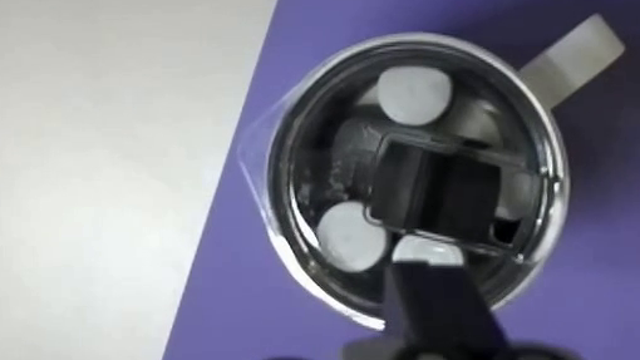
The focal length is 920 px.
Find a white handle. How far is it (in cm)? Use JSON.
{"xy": [589, 49], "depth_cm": 26.1}
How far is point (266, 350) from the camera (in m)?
0.384
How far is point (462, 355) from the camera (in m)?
0.131
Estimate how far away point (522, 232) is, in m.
0.260
